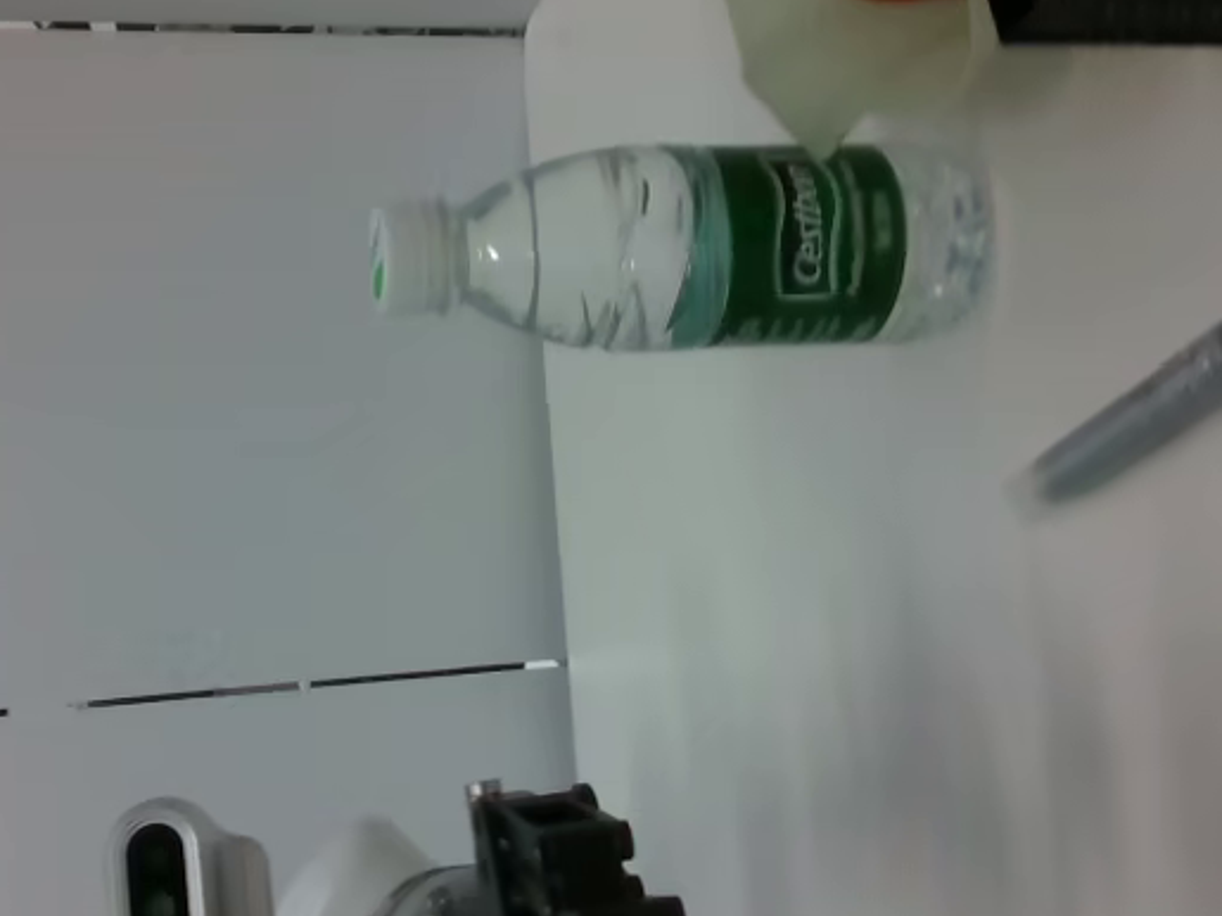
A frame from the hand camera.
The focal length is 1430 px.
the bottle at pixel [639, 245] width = 5.6 cm.
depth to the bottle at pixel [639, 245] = 39.9 cm.
